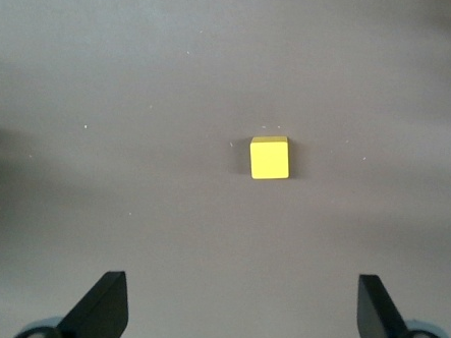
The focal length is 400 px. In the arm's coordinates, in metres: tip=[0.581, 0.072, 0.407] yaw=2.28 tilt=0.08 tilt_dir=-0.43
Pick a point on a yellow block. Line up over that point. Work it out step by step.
Yellow block: pixel (270, 158)
Going straight down, the gripper lands at: (281, 145)
Gap right in the image ≈ -0.014 m
Gap up in the image ≈ -0.017 m
Image right, in the arm's axes = (cos(yaw), sin(yaw)) = (cos(2.28), sin(2.28)) = (-0.651, 0.759)
Image up, in the arm's axes = (-sin(yaw), cos(yaw)) = (-0.759, -0.651)
Move = gap right × image right + gap up × image up = -0.014 × (-0.651, 0.759) + (-0.017) × (-0.759, -0.651) = (0.022, 0.000) m
Goal = tip + move = (0.581, 0.072) + (0.022, 0.000) = (0.603, 0.072) m
Length of the move = √(0.022² + 0.000²) = 0.022 m
Lined up to begin with (within 0.02 m)? 0.022 ≥ 0.02, so no
